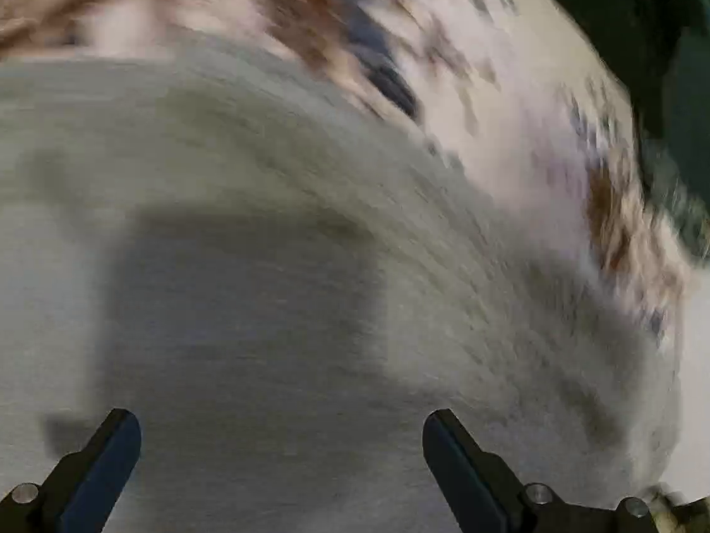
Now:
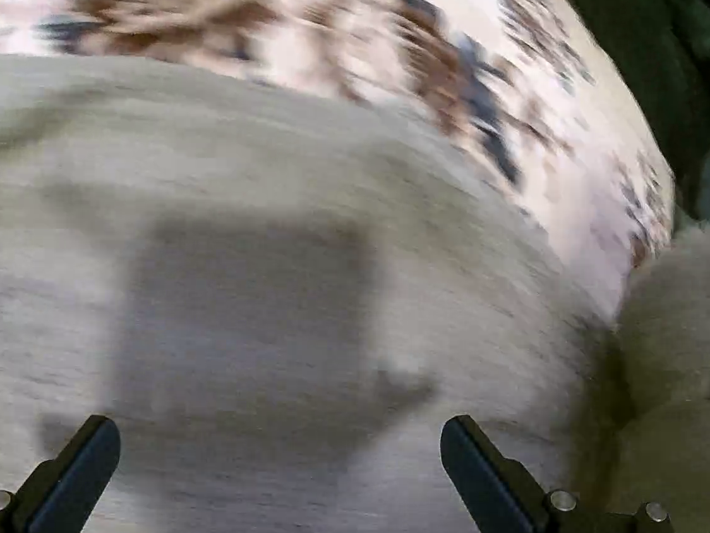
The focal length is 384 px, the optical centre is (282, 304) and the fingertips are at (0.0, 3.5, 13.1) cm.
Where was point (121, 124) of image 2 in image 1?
out of view
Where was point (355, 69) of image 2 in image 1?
[199, 26]
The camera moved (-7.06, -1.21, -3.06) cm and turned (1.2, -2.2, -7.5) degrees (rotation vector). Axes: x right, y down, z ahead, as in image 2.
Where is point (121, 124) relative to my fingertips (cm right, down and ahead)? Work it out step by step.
Same point in image 1: out of view, so can't triangulate
Estimated depth ≈ 17.2 cm
Right of the camera ≈ -8.4 cm
Down from the camera ≈ -9.4 cm
From the fingertips = (right, down, depth) - fingertips = (-8.4, -9.4, 17.2) - (0.0, 3.5, 13.1) = (-8.4, -12.9, 4.1) cm
Between the fingers? no
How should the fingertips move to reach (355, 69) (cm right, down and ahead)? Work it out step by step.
Same point in image 1: (199, 26)
Lens distortion: too large to triangulate
Estimated depth ≈ 22.0 cm
Right of the camera ≈ 4.9 cm
Down from the camera ≈ -15.7 cm
From the fingertips = (right, down, depth) - fingertips = (4.9, -15.7, 22.0) - (0.0, 3.5, 13.1) = (4.9, -19.2, 8.9) cm
Between the fingers? no
